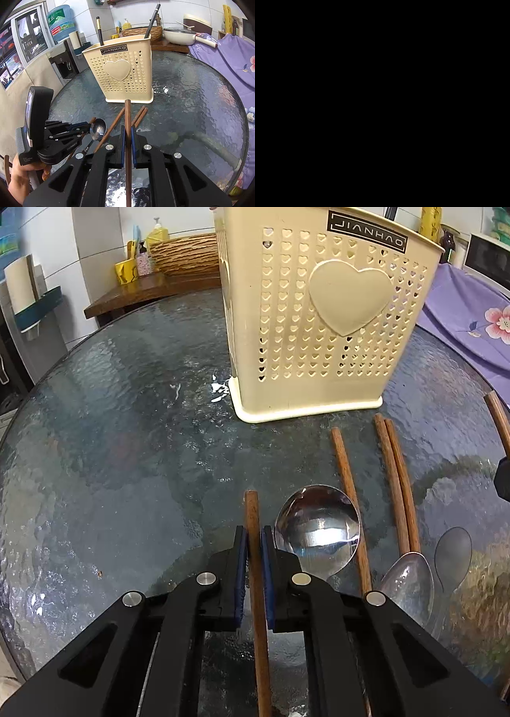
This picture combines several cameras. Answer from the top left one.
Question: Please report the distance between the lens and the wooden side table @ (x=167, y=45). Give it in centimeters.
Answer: About 59.3 cm

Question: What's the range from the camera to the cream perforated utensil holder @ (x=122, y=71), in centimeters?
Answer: About 19.4 cm

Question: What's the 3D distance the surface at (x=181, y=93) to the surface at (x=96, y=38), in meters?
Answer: About 0.936 m

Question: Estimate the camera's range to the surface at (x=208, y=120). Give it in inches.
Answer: About 6.8 in

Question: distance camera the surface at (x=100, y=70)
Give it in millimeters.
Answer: About 202 mm

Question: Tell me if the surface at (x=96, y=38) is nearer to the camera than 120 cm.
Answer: Yep

